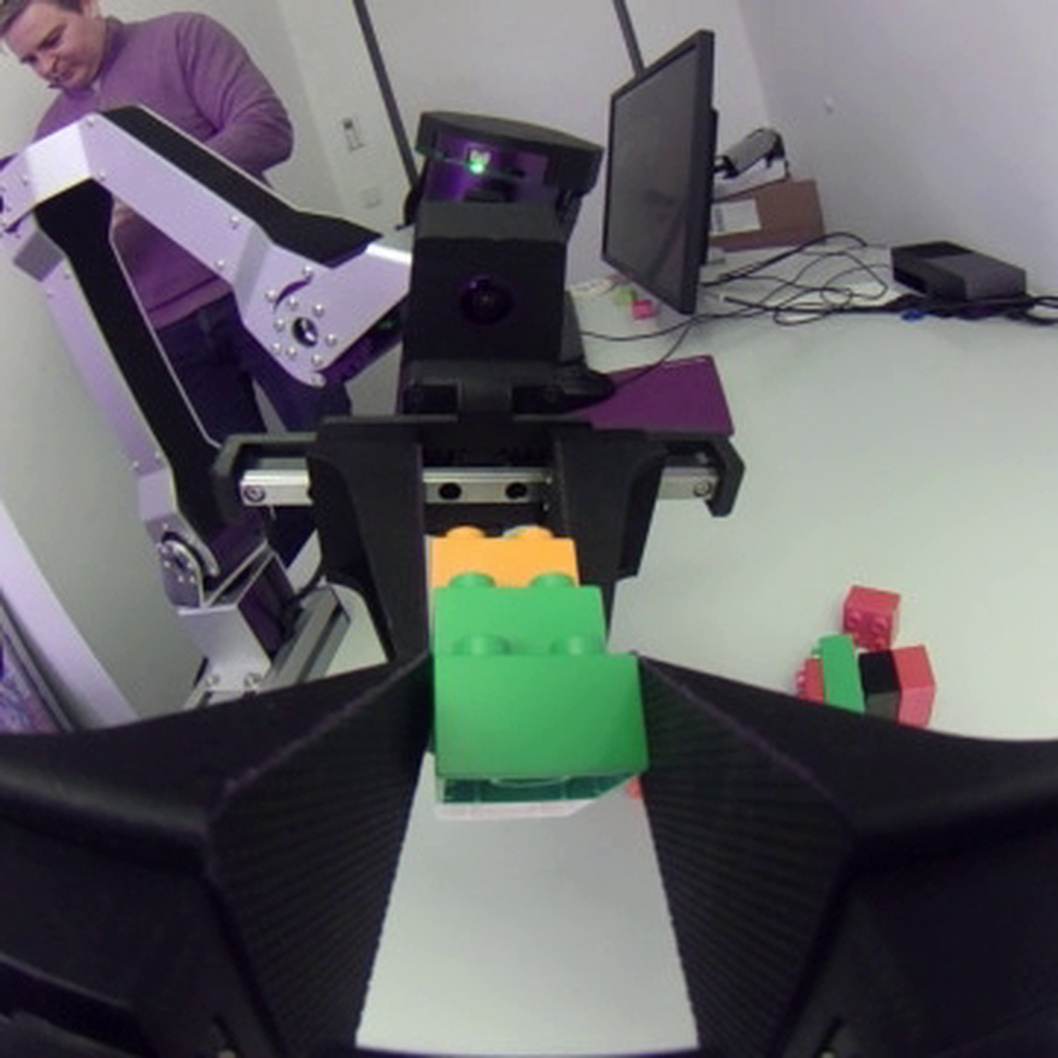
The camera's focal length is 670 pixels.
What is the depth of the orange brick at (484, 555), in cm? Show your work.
Physical size ≈ 3.1 cm
Endpoints: (430, 557), (574, 552)
Size in pixels = √((574 - 430)² + (557 - 552)²) = 144 px
Distance = focal length · physical size / size in pixels = 670 · 3.1 / 144 = 14.4 cm
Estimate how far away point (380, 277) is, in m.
0.245
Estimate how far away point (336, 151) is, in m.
2.491
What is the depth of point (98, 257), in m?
0.325
